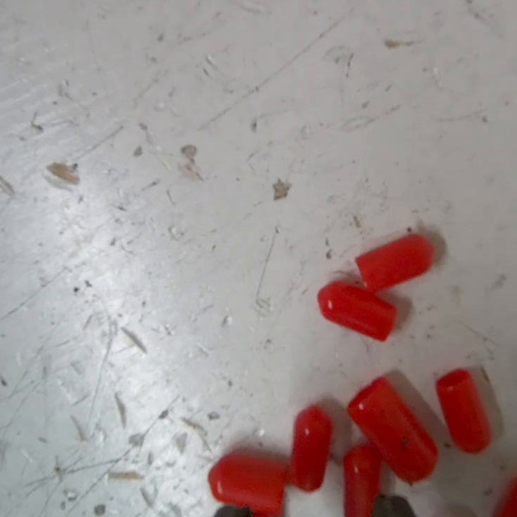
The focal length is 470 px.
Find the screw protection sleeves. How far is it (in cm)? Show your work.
Position in the image: (393, 427)
Opposite edges: (362, 389), (428, 475)
Size in the image = sqrt((428 - 362)^2 + (475 - 389)^2) = 108 px
Real size: about 2.5 cm
Distance from the camera = focal length * real size / size in the image = 470 * 2.5 / 108 = 10.9 cm
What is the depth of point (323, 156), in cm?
11.3
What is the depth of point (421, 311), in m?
0.12
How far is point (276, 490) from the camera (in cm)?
11.6
